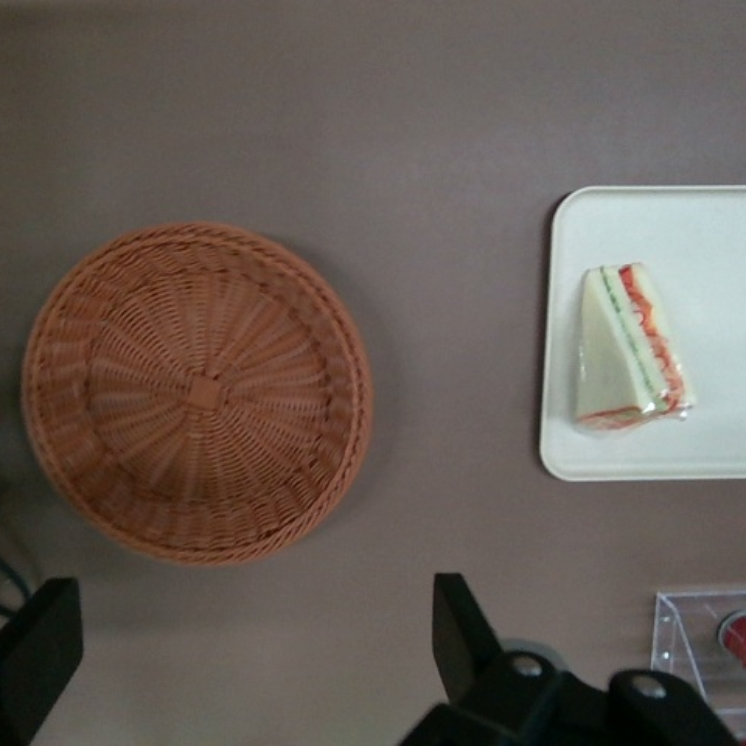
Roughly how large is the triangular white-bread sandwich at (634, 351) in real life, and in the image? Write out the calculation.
Actual span ≈ 14.3 cm
Edge pixels: (634, 263), (634, 425)
Span in the image = 425 − 263 = 162 px
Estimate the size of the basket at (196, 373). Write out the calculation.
Actual span ≈ 29.1 cm
Edge pixels: (22, 393), (372, 393)
Span in the image = 372 − 22 = 350 px
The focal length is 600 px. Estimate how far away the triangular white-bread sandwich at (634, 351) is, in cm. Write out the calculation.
Distance from the camera = focal length × actual span ÷ span in the image = 600 × 14.3 ÷ 162 = 53.0 cm
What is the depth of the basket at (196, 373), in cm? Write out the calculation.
Distance from the camera = focal length × actual span ÷ span in the image = 600 × 29.1 ÷ 350 = 49.9 cm
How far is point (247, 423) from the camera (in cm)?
54.9
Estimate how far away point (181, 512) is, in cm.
55.7
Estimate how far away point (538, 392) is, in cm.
55.9
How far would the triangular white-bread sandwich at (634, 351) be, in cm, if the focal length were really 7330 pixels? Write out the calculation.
Distance from the camera = focal length × actual span ÷ span in the image = 7330 × 14.3 ÷ 162 = 647.0 cm
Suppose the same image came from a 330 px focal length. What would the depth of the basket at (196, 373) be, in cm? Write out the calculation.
Distance from the camera = focal length × actual span ÷ span in the image = 330 × 29.1 ÷ 350 = 27.4 cm
